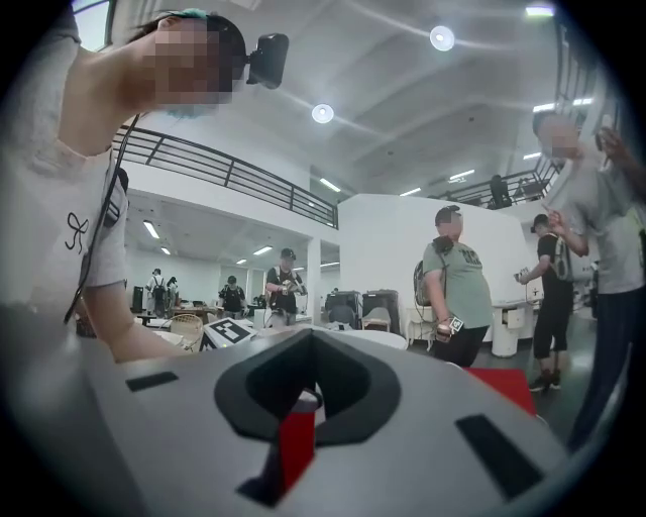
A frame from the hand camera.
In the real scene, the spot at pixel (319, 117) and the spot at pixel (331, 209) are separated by 2.34 meters, point to point.
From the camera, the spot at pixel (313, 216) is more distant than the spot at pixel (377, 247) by 0.59 meters.
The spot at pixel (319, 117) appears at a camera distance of 2.77 meters.
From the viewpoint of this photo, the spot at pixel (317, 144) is 3.67 meters away.
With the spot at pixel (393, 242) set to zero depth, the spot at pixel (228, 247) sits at 1.16 meters.
